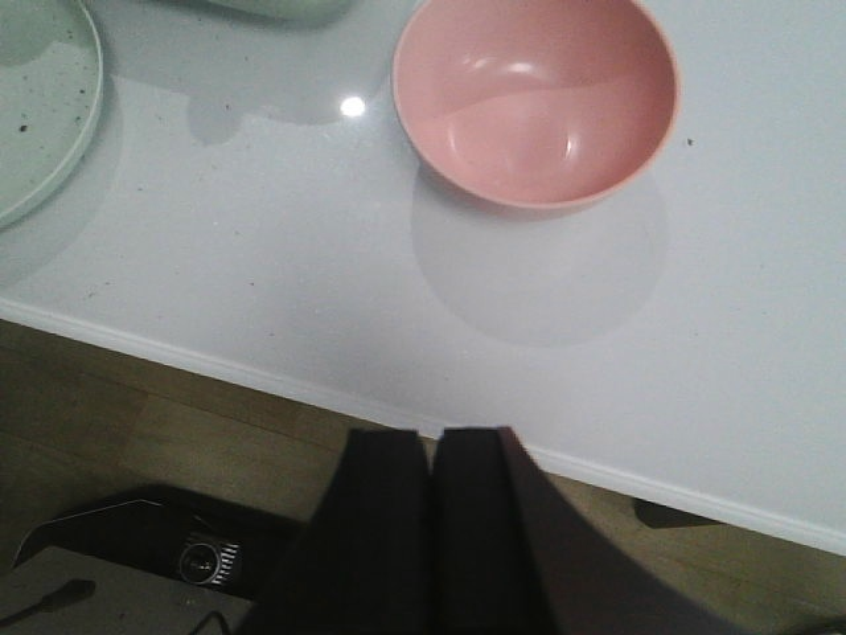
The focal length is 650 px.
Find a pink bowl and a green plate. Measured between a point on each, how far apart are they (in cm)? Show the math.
Pink bowl: pixel (538, 102), depth ~ 35.5 cm
Green plate: pixel (50, 53), depth ~ 37.0 cm
Offset across the image ~ 27.4 cm
Depth offset = 37.0 - 35.5 = 1.5 cm
Distance = sqrt(offset across the image**2 + depth offset**2) = sqrt(27.4**2 + 1.5**2) = 27.4 cm
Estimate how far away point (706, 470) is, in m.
0.309
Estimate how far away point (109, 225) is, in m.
0.345
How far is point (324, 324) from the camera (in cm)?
33.1
